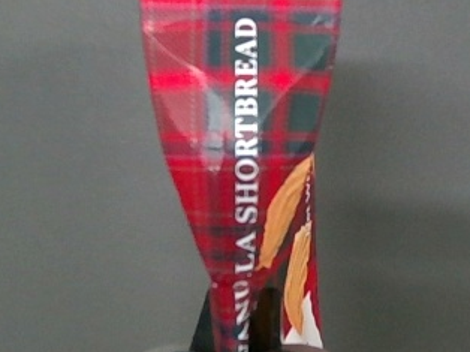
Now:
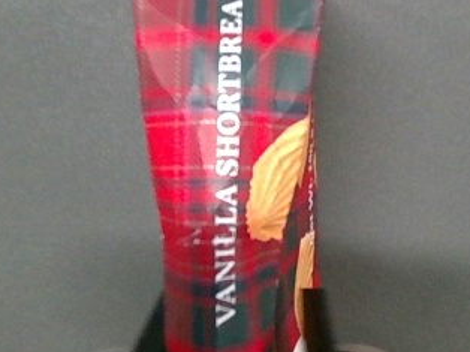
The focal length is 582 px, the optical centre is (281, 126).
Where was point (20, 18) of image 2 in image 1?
[103, 65]
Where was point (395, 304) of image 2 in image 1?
[344, 219]
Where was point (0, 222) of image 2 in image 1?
[105, 186]
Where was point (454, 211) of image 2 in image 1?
[376, 161]
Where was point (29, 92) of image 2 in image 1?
[113, 108]
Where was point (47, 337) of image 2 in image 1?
[138, 251]
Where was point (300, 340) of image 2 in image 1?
moved
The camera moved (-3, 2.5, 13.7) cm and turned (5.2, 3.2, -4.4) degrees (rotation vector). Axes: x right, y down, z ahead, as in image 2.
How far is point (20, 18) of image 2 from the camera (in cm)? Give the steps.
Same point in image 1: (103, 65)
Lens distortion: small
Corrected for the turn = (103, 65) rotated by (-5.2, -3.2, 4.4) degrees = (71, 102)
Shift in y = 102 - 18 = 84 px
Pixels from centre = 102 - 126 = -24 px
Depth = (focal length * move down - pixels from centre * move ahead) / shift = (582 * 2.5 - (-24) * 13.7) / 84 = (1455 - (-328.8)) / 84 = 1783.8 / 84 = 21.2 cm
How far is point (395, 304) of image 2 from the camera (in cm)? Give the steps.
Same point in image 1: (344, 219)
Lens distortion: small
Corrected for the turn = (344, 219) rotated by (-5.2, -3.2, 4.4) degrees = (303, 277)
Shift in x = 303 - 395 = -92 px
Pixels from centre = 303 - 281 = 22 px
Depth = (focal length * move right - pixels from centre * move ahead) / shift = (582 * (-3) - 22 * 13.7) / (-92) = (-1746 - 301.4) / (-92) = -2047.4 / (-92) = 22.3 cm
